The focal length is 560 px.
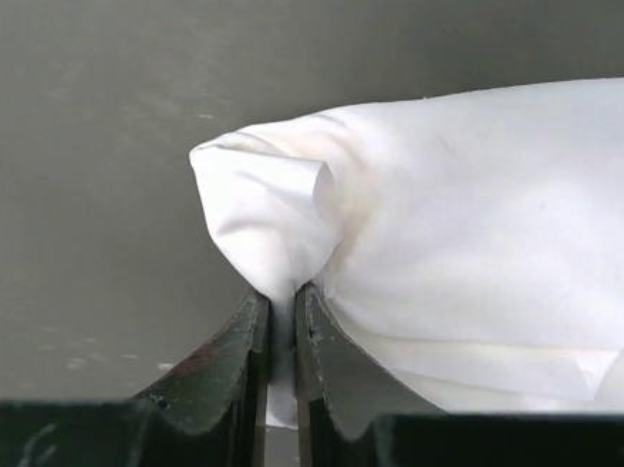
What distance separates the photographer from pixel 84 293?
161mm

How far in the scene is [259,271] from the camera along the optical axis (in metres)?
0.137

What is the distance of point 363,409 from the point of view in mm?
74

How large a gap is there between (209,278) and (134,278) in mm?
22

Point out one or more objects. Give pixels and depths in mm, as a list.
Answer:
- white cloth (313, 219): 137 mm

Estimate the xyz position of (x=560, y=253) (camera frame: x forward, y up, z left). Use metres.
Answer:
(0.139, -0.005, -0.062)

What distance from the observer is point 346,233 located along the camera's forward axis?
14.2 centimetres

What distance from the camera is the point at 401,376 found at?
0.156 meters

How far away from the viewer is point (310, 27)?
0.129m

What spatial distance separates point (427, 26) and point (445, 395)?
0.098 meters

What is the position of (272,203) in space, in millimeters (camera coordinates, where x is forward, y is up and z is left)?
(137, 7, 10)

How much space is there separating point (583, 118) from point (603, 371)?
0.069 meters

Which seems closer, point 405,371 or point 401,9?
point 401,9

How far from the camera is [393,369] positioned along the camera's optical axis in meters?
0.155

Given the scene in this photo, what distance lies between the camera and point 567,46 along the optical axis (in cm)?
12.6

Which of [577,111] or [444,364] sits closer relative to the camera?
[577,111]
